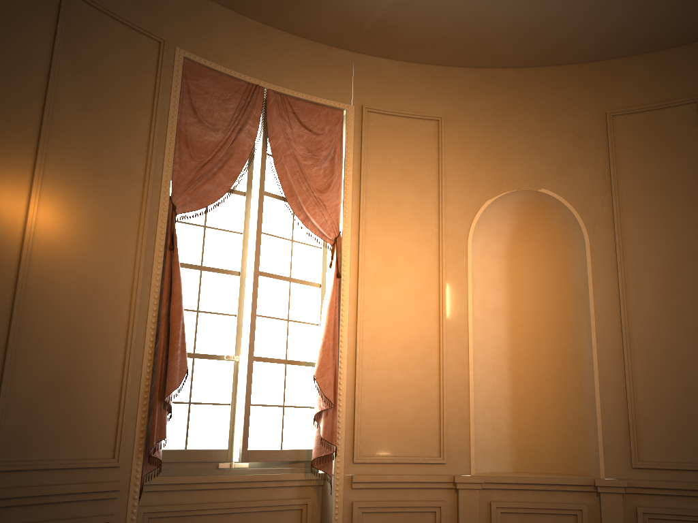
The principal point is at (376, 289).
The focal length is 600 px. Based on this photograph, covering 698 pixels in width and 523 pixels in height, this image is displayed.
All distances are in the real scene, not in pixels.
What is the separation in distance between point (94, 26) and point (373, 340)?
9.09 feet

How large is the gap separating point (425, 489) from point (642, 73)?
147 inches

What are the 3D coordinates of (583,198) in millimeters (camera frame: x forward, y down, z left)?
(4859, -731, -1663)

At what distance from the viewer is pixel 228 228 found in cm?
445

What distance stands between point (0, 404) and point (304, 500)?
211 centimetres

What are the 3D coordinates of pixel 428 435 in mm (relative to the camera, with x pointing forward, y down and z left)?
(4488, 1086, -382)

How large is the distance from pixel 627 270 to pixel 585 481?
1.61 m

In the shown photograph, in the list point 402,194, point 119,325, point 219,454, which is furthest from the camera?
point 402,194

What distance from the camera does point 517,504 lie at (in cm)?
439

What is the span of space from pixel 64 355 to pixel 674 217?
169 inches

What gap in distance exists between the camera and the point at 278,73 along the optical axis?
4.68m

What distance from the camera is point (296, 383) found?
4.47 m

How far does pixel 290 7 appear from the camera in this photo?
4.51 m

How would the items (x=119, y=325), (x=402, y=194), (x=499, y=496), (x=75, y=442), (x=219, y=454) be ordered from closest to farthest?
(x=75, y=442), (x=119, y=325), (x=219, y=454), (x=499, y=496), (x=402, y=194)

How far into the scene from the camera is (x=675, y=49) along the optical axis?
4.88 m

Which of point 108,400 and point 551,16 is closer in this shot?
point 108,400

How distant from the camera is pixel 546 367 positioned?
502cm

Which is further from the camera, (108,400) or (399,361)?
(399,361)

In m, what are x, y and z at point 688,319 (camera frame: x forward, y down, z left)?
(4.42, 0.22, -2.28)

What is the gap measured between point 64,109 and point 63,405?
171 centimetres

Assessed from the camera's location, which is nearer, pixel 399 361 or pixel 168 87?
pixel 168 87

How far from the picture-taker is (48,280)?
11.0 feet

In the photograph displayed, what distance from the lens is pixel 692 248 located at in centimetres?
452
